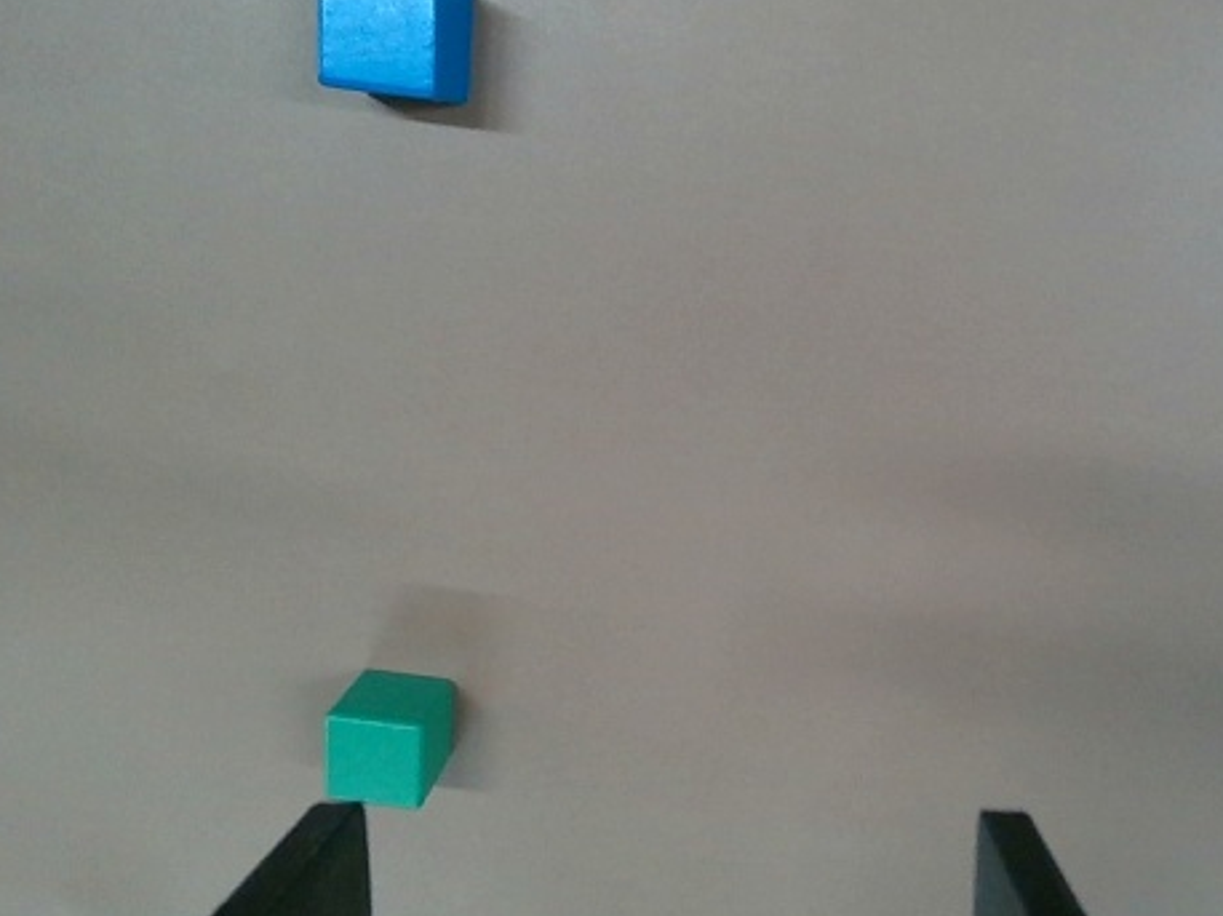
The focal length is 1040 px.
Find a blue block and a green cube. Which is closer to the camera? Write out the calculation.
Blue block: at (393, 30), depth ≈ 42.0 cm
Green cube: at (393, 738), depth ≈ 50.7 cm
Depths: 42.0 < 50.7
Closer to the camera: blue block
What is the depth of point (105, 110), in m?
0.478
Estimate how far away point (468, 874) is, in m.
0.585
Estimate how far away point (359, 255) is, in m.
0.493
